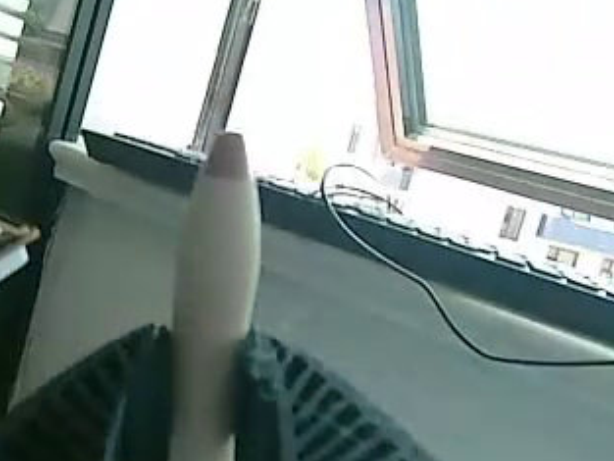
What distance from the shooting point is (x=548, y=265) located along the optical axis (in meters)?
0.477

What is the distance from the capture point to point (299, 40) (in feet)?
3.031

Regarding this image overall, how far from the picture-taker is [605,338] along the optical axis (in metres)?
0.438

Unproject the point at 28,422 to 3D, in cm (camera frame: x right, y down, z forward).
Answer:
(-3.3, 2.3, 10.4)

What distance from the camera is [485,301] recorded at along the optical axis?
467mm

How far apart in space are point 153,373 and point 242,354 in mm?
13

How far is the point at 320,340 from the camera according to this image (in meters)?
0.559

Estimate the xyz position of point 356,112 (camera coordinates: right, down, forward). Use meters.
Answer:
(0.057, -0.137, 1.026)

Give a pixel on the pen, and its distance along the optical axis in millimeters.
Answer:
[208,281], 121 millimeters

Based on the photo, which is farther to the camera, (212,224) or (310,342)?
(310,342)

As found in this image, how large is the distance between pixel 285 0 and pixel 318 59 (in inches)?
3.44

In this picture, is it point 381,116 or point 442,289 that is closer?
point 442,289

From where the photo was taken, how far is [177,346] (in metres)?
0.124

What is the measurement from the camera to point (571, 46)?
2.919 feet

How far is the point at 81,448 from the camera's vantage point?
0.327ft

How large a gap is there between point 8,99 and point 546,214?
1.840ft

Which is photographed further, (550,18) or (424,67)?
(424,67)

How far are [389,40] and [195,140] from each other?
276 mm
